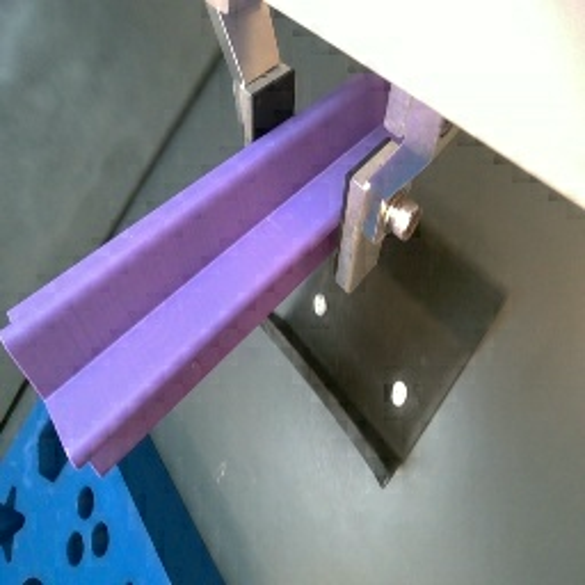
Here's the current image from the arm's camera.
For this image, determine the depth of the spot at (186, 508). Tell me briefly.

Roughly 30.3 cm from the viewpoint.

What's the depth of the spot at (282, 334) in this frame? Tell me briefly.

Maybe 23.3 cm.

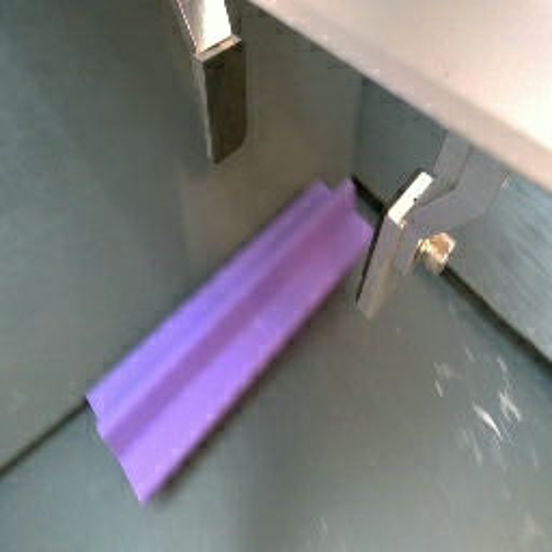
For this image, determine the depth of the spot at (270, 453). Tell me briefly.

Roughly 16.1 cm from the viewpoint.

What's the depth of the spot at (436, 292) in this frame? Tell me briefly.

Maybe 20.6 cm.

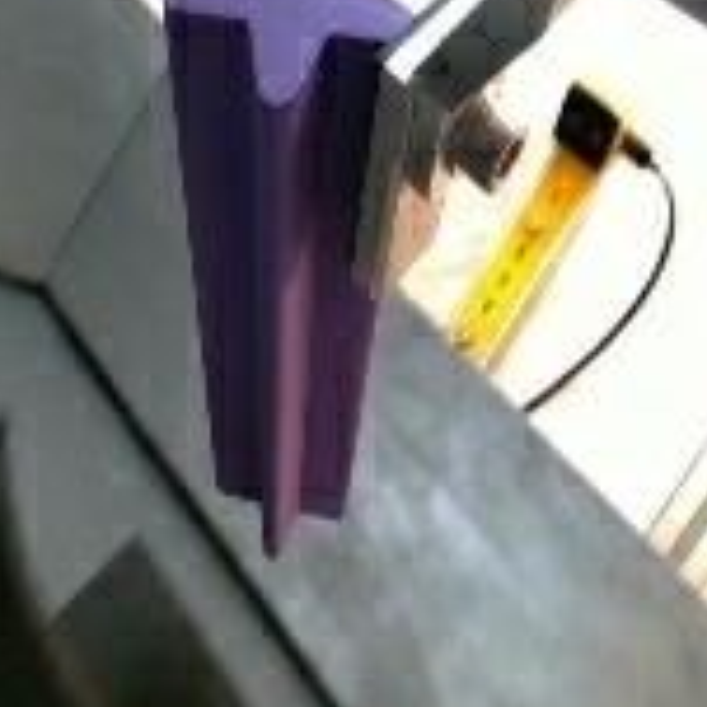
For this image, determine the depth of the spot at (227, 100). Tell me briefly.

Roughly 12.1 cm from the viewpoint.

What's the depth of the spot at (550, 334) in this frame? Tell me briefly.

Maybe 59.8 cm.

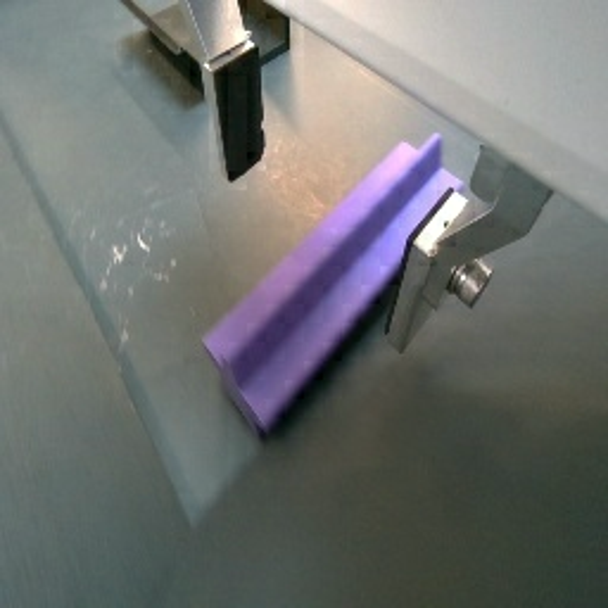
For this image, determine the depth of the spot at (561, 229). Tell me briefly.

Roughly 22.5 cm from the viewpoint.

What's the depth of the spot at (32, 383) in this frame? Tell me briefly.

Maybe 15.1 cm.

